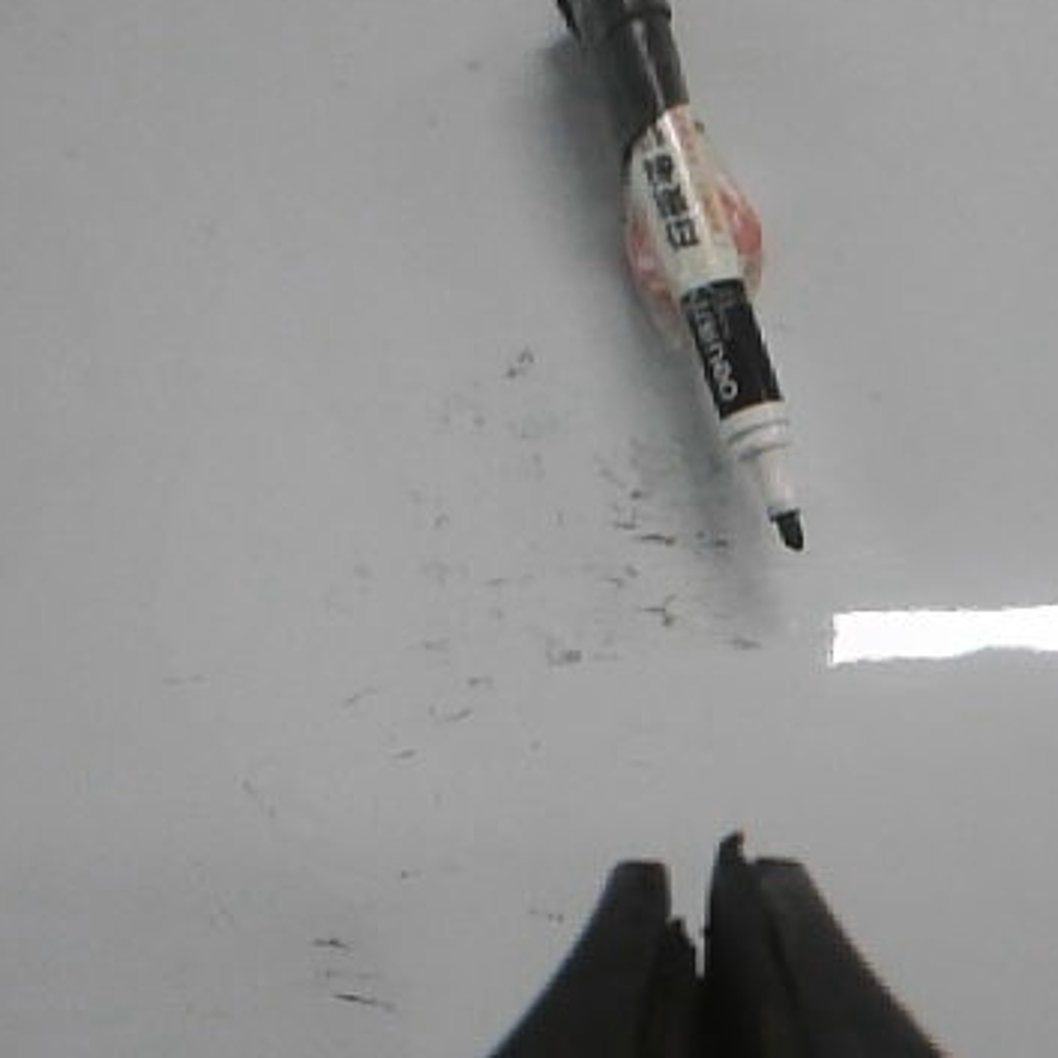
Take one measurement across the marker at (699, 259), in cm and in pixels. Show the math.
Real span ≈ 2.6 cm
Endpoints: (639, 277), (757, 243)
Span in pixels = √((757 − 639)² + (277 − 243)²) = 123 px
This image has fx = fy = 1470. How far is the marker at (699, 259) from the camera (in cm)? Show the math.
Depth = focal length × real span / span in pixels = 1470 × 2.6 / 123 = 31.1 cm
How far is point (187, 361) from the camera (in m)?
0.334
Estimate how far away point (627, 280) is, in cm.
33.3
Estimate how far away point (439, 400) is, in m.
0.332
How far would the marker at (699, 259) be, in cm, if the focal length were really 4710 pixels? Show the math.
Depth = focal length × real span / span in pixels = 4710 × 2.6 / 123 = 99.6 cm
